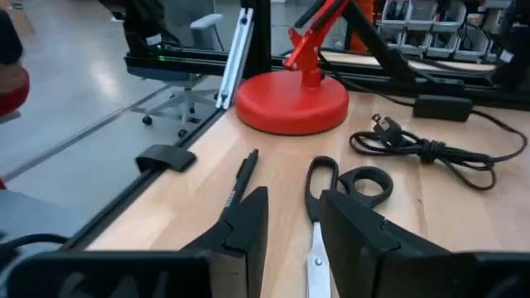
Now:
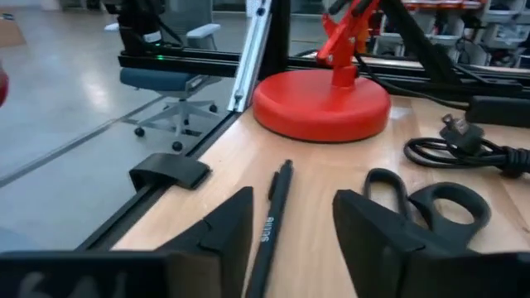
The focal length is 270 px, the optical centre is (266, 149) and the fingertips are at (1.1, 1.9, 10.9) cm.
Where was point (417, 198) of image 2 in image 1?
[344, 178]
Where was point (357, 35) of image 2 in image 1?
[320, 44]
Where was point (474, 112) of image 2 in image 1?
[417, 109]
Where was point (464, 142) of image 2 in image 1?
[387, 136]
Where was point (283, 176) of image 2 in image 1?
[250, 162]
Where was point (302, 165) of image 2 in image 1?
[267, 154]
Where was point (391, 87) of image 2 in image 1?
[353, 86]
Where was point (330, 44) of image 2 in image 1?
[296, 53]
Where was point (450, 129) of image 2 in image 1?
[378, 125]
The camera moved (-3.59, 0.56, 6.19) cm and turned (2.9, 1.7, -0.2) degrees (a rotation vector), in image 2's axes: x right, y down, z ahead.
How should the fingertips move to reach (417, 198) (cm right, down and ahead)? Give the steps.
Same point in image 1: (344, 178)
Lens distortion: small
Without the rotation = (344, 178) rotated by (-2.9, -1.7, 0.2) degrees = (336, 192)
Disparity in x = 336 - 417 = -81 px
Pixels from centre = 336 - 266 = 70 px
Depth = (focal length * move right - pixels from centre * move ahead) / disparity = (270 * (-3.59) - 70 * 6.19) / (-81) = (-969.3 - 433.3) / (-81) = -1402.6 / (-81) = 17.3 cm
Right of the camera = (x - centre x) * depth / focal length = (417 - 266) * 17.3 / 270 = 9.7 cm
Down from the camera = (y - centre y) * depth / focal length = (198 - 149) * 17.3 / 270 = 3.1 cm
From the fingertips = (right, down, depth) - fingertips = (9.7, 3.1, 17.3) - (1.1, 1.9, 10.9) = (8.6, 1.2, 6.4) cm
Would closing now pinch that exact spot? no
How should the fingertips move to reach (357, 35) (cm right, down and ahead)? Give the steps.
Same point in image 1: (320, 44)
Lens distortion: small
Without the rotation = (320, 44) rotated by (-2.9, -1.7, 0.2) degrees = (311, 60)
Disparity in x = 311 - 357 = -46 px
Pixels from centre = 311 - 266 = 45 px
Depth = (focal length * move right - pixels from centre * move ahead) / disparity = (270 * (-3.59) - 45 * 6.19) / (-46) = (-969.3 - 278.55) / (-46) = -1247.85 / (-46) = 27.1 cm
Right of the camera = (x - centre x) * depth / focal length = (357 - 266) * 27.1 / 270 = 9.1 cm
Down from the camera = (y - centre y) * depth / focal length = (35 - 149) * 27.1 / 270 = -11.4 cm
From the fingertips = (right, down, depth) - fingertips = (9.1, -11.4, 27.1) - (1.1, 1.9, 10.9) = (8.0, -13.3, 16.2) cm
Would closing now pinch that exact spot? no
